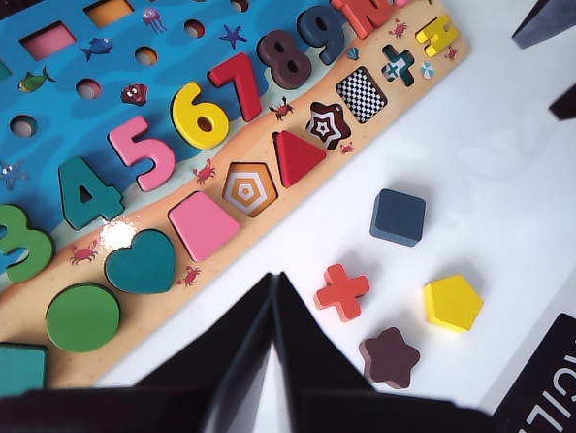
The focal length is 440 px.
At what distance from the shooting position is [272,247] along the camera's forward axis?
0.29 meters

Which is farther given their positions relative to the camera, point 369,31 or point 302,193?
point 369,31

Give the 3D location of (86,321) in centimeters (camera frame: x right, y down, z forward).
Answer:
(-10.9, 5.7, 24.3)

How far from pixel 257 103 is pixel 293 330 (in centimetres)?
23.7

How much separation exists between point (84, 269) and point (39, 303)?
0.092 ft

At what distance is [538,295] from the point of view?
1.096 feet

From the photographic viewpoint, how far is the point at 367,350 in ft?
0.90

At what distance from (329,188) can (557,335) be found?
0.22 metres

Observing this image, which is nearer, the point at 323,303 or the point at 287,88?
the point at 323,303

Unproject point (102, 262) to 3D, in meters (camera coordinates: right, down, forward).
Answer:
(-0.106, 0.026, 0.255)

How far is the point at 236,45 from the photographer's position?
30.5cm

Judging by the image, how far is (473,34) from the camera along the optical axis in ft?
1.30

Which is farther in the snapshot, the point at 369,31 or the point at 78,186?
the point at 369,31

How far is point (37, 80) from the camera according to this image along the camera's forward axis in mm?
260

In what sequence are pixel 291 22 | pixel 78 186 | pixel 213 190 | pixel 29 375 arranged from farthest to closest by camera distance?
pixel 291 22, pixel 213 190, pixel 78 186, pixel 29 375

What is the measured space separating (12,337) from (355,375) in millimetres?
231

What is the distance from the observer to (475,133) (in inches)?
14.09

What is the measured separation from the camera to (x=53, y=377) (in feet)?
0.78

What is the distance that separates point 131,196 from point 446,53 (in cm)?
28.3

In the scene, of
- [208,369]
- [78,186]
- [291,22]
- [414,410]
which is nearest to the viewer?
[414,410]

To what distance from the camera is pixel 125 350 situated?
9.84 inches

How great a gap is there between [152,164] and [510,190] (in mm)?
271

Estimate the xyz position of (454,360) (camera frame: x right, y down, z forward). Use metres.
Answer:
(0.114, 0.099, 0.299)
